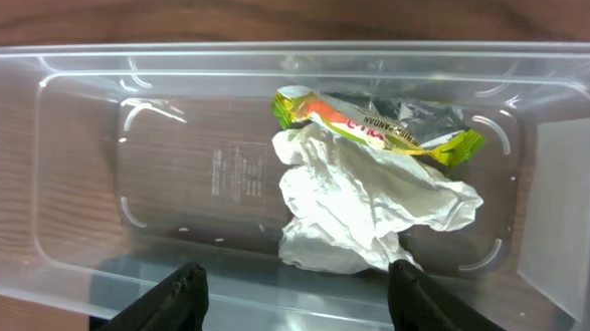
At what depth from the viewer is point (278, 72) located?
166mm

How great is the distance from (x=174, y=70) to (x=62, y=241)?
5.61 inches

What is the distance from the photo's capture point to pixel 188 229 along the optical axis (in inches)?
10.12

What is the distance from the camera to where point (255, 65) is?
15.8 cm

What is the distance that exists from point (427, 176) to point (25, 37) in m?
0.35

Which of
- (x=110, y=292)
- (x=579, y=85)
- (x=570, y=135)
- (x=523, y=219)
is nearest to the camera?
(x=579, y=85)

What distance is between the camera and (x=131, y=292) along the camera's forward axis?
0.18 metres

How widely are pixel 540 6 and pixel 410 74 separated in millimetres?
125

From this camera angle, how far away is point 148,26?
260 millimetres

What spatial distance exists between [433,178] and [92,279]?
8.13 inches

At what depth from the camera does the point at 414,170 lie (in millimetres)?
180

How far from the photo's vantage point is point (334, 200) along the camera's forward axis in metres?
0.19

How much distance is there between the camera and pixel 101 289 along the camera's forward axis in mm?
181

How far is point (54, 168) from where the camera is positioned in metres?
0.22

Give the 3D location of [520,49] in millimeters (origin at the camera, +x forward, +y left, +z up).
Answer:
(114, -80, 41)

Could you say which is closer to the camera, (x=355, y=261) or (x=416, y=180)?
(x=416, y=180)

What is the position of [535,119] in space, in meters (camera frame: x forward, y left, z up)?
(0.197, -0.146, 0.028)

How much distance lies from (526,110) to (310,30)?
0.15 m

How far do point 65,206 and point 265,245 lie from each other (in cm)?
14.7

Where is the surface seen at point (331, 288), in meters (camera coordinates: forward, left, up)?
(0.204, -0.023, -0.077)

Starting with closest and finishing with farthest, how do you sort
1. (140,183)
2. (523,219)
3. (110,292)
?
1. (110,292)
2. (523,219)
3. (140,183)

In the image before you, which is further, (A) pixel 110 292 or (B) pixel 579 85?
(A) pixel 110 292

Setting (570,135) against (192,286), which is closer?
(192,286)
